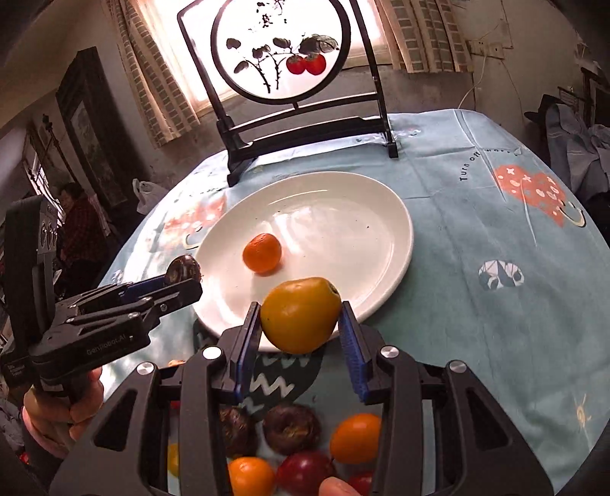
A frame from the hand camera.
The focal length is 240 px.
Question: What's the depth of the surface at (268, 368) in this frame? (in centimeters) Use a full sentence.
Answer: From where the picture was taken, the surface at (268, 368) is about 18.7 cm away.

Question: Estimate depth: the surface at (322, 139). (in centimeters) Use a full sentence.
Answer: The depth of the surface at (322, 139) is 45.2 cm.

Question: depth of the surface at (425, 332)
(in centimeters) Use a full sentence.
Answer: The camera sees the surface at (425, 332) at a depth of 16.2 cm.

Question: How much extra depth does the surface at (114, 173) have over the surface at (350, 276)? (in centimeters) Use a full sentence.
Answer: Depth-wise, the surface at (114, 173) exceeds the surface at (350, 276) by 94.1 cm.

Question: what is distance between the surface at (114, 173) and the surface at (413, 149)
(in centimeters) Use a full sentence.
Answer: Measured point to point, the surface at (114, 173) and the surface at (413, 149) are 172.8 cm apart.

Question: What is the direct line distance between the surface at (425, 332) and the surface at (350, 276)? (in centimeters) Use a full sentence.
Answer: The vector from the surface at (425, 332) to the surface at (350, 276) has a length of 9.2 cm.

Question: what is distance of the surface at (406, 240) to the camera
(in centimeters) Use a full sentence.
Answer: Relative to the camera, the surface at (406, 240) sits at a depth of 19.9 cm.

